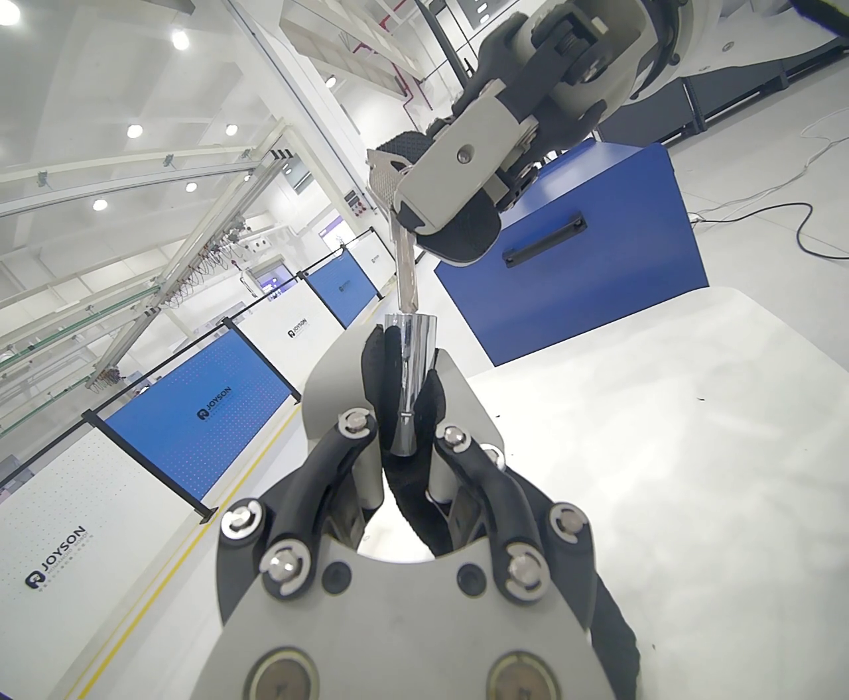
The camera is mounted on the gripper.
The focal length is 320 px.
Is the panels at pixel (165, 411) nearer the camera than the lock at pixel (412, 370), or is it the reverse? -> The lock
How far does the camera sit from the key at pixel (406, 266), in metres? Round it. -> ~0.12 metres
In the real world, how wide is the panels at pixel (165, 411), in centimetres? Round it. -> ~92 centimetres
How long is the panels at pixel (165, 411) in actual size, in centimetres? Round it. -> ~133 centimetres
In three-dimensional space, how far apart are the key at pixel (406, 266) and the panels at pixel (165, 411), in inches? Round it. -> ~126 inches
